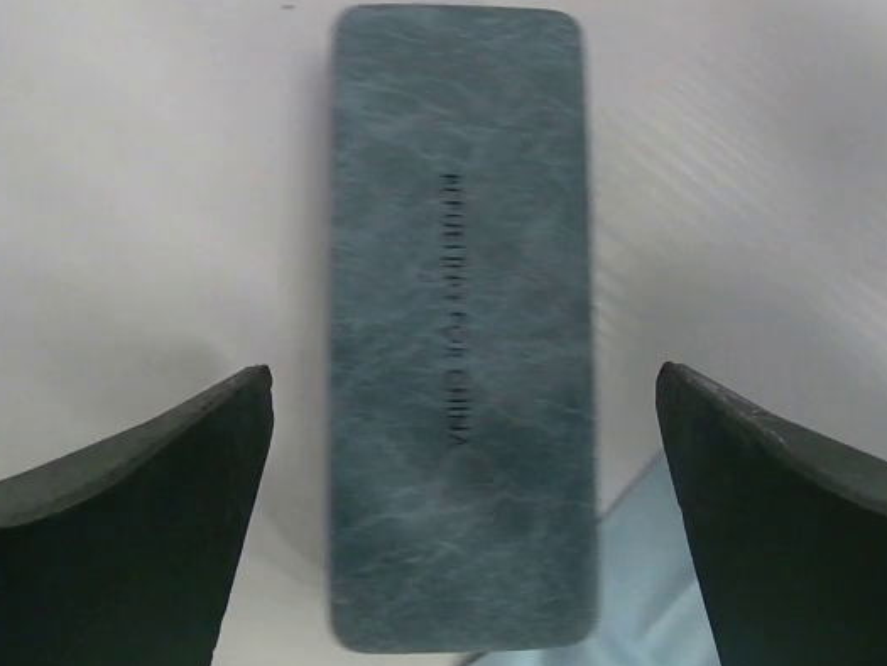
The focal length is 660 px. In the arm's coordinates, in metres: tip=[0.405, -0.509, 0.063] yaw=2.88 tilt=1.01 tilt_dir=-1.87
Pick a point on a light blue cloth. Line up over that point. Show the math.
Light blue cloth: at (647, 651)
Spot straight below the gripper: (456, 374)
Error right in the picture ≈ 0.058 m
Error up in the picture ≈ -0.080 m
Picture right, in the arm's axes = (cos(yaw), sin(yaw)) = (cos(2.88), sin(2.88)) = (-0.966, 0.259)
Picture up, in the arm's axes = (-sin(yaw), cos(yaw)) = (-0.259, -0.966)
Move = error right × picture right + error up × picture up = 0.058 × (-0.966, 0.259) + (-0.080) × (-0.259, -0.966) = (-0.035, 0.092) m
New position = tip + move = (0.405, -0.509) + (-0.035, 0.092) = (0.370, -0.417) m
Distance to move = √((-0.035)² + 0.092²) = 0.098 m
Lined up before the move (within 0.02 m)? 0.098 ≥ 0.02, so no
